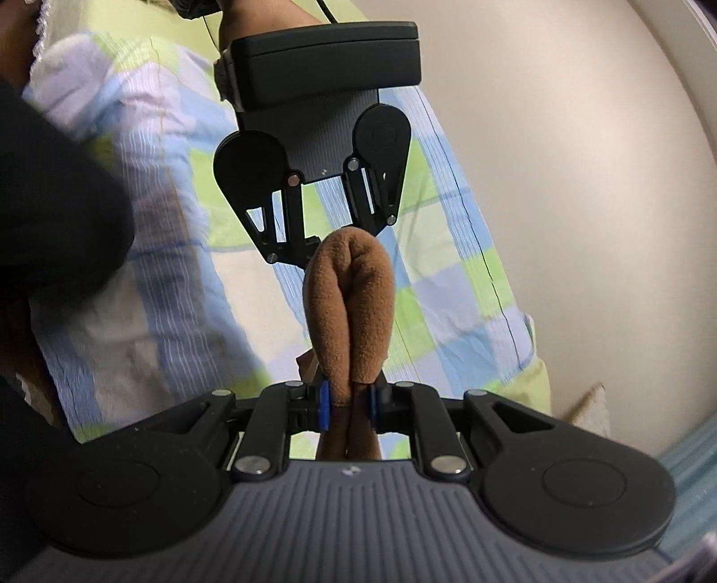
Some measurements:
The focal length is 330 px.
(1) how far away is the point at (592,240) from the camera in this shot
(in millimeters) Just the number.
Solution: 961
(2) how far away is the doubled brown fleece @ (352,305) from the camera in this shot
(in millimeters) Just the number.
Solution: 113
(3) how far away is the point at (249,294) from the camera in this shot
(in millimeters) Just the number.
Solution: 494
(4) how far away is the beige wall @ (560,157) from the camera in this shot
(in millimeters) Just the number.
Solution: 930
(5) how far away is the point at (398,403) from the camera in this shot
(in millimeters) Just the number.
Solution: 99
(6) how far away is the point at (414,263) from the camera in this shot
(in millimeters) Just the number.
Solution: 790
